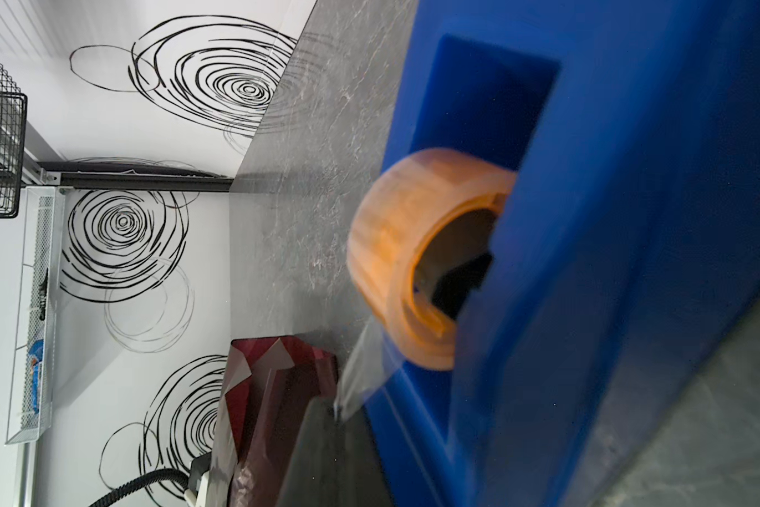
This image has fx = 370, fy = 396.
1. From where this photo was taken, how far away is the black swirl located at (129, 228)? A rough figure will do.
0.90 metres.
2. From where this photo was taken, how far away is the tape roll located at (428, 212)? A rough figure will do.
0.07 metres.
3. How long is the tape roll located at (428, 212) in reality? A rough figure will do.
0.04 metres.
